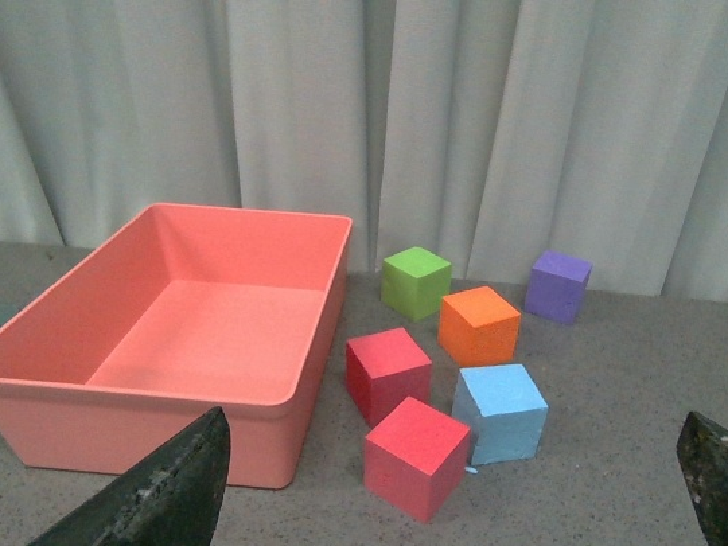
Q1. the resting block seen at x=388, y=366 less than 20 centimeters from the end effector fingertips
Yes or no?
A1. no

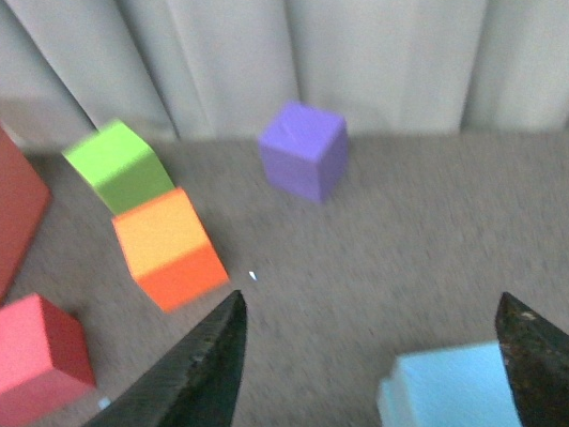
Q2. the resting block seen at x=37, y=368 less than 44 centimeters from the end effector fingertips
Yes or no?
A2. yes

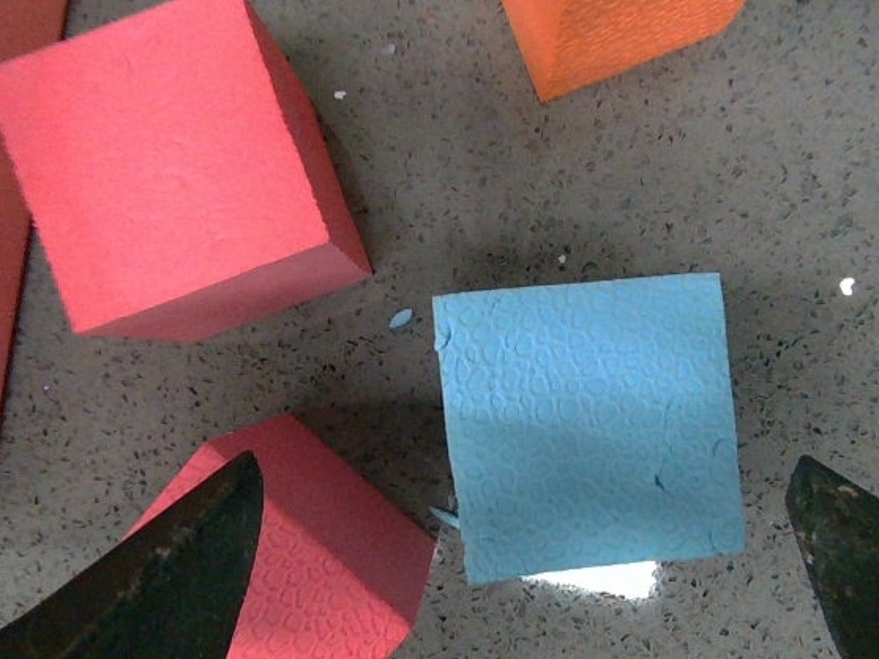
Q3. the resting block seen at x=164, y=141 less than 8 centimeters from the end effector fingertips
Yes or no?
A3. no

